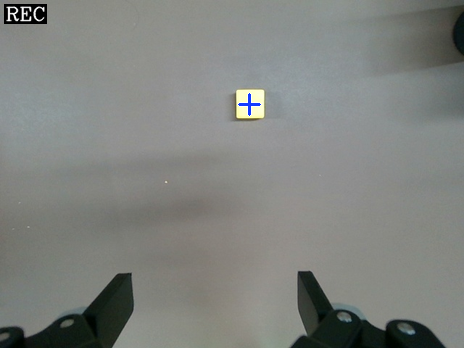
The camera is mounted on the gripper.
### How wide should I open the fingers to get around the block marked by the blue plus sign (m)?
0.049

